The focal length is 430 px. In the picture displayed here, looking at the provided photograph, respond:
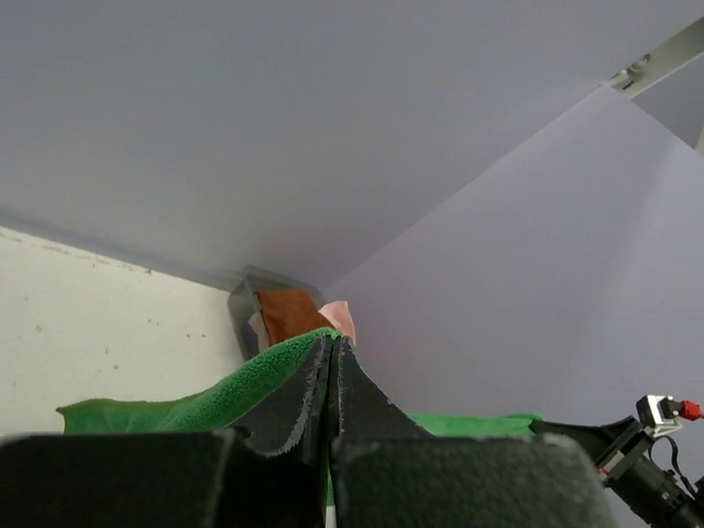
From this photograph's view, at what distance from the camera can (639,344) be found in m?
0.80

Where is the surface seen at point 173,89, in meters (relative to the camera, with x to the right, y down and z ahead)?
(-0.240, -0.229, 0.548)

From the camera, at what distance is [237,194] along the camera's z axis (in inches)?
29.21

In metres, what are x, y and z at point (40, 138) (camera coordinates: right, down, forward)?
(-0.394, -0.160, 0.524)

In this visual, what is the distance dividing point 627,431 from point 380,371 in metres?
0.61

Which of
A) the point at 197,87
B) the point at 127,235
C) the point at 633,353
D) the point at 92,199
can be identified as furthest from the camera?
the point at 633,353

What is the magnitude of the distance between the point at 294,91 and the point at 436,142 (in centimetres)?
34.3

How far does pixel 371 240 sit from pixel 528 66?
0.50m

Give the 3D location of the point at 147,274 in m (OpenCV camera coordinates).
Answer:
(-0.378, 0.012, 0.764)

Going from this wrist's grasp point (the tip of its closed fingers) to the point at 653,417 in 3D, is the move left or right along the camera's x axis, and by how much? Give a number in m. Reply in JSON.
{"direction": "right", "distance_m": 0.368}

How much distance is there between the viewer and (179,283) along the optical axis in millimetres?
820

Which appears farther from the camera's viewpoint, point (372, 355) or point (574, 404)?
point (372, 355)

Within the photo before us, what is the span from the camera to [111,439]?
0.03 metres

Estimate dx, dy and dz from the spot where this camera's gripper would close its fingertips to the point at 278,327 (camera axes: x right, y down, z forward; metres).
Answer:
(-0.147, 0.091, 0.681)

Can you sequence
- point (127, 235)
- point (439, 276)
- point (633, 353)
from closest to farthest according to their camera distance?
point (127, 235), point (633, 353), point (439, 276)

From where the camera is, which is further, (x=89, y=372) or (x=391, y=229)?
(x=391, y=229)

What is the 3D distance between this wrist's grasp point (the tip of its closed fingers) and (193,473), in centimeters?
11.7

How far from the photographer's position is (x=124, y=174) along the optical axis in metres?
0.61

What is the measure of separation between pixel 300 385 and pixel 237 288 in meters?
0.84

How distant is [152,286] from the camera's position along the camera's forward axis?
75.5 centimetres

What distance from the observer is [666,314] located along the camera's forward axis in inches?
30.96

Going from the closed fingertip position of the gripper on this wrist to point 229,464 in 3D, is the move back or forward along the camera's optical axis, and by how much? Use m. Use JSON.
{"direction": "back", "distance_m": 0.114}

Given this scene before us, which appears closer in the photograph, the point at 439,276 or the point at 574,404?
the point at 574,404

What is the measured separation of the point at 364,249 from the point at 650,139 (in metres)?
0.66

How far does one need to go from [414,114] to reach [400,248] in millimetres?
395

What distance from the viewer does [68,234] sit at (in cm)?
65.5

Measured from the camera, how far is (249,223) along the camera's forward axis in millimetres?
818
